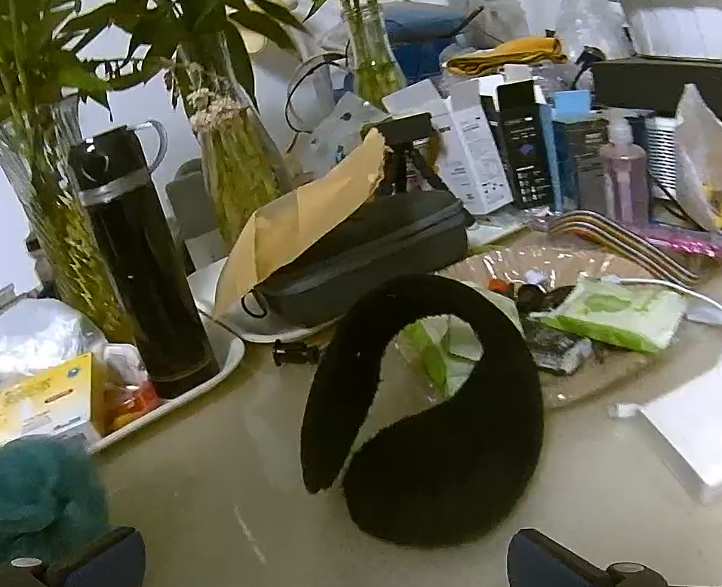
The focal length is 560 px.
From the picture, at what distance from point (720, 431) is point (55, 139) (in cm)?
60.2

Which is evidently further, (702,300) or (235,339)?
(235,339)

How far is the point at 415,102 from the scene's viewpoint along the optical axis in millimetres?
683

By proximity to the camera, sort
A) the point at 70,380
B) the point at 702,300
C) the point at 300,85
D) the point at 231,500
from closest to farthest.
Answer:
the point at 231,500 < the point at 702,300 < the point at 70,380 < the point at 300,85

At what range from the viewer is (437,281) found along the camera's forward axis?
0.31m

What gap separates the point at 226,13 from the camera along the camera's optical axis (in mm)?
607

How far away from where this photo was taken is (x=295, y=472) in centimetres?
36.3

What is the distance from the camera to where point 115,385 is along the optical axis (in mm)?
492

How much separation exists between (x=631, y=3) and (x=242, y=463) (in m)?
0.73

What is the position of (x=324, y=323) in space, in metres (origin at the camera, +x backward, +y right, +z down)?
(-0.508, -0.033, 0.027)

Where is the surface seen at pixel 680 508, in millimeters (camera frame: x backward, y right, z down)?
(-260, 179, 110)

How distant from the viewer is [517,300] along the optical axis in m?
0.47

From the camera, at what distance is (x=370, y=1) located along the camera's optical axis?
2.356 feet

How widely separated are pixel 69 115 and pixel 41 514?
40.7cm

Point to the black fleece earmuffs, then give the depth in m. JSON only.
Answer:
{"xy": [434, 416], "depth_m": 0.360}

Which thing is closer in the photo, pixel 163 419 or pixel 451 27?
pixel 163 419

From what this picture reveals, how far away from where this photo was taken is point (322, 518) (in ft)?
1.05

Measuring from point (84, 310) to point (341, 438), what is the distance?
14.74 inches
